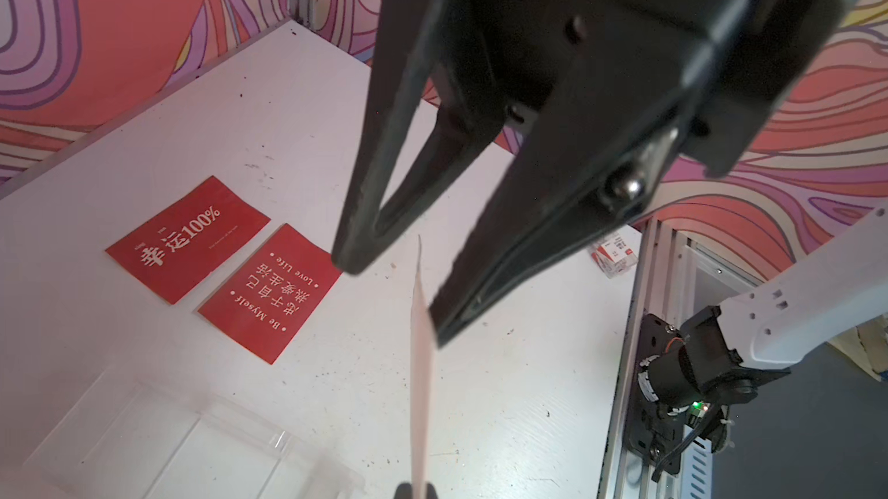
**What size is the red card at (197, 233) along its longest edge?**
0.14m

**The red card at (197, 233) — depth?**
0.45m

